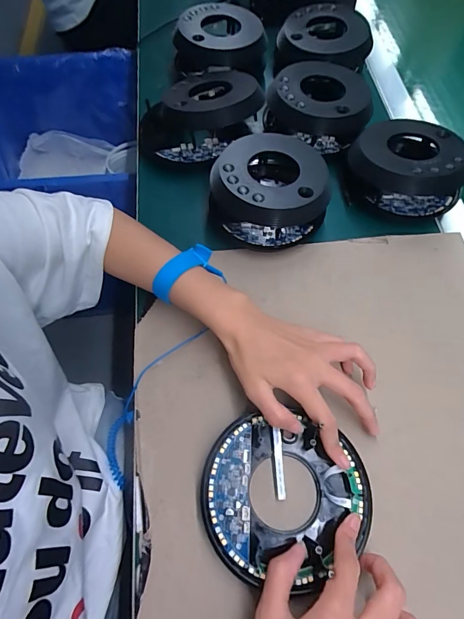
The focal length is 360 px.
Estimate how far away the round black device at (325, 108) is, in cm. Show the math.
Edge pixels: (266, 107), (373, 107)
Real size: about 13.4 cm
Apparent size = 373 - 266 = 107 px
Distance from the camera = focal length * real size / apparent size = 360 * 13.4 / 107 = 45.1 cm
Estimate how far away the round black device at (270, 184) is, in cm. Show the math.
Edge pixels: (209, 191), (330, 191)
Real size: about 13.3 cm
Apparent size = 330 - 209 = 121 px
Distance from the camera = focal length * real size / apparent size = 360 * 13.3 / 121 = 39.6 cm
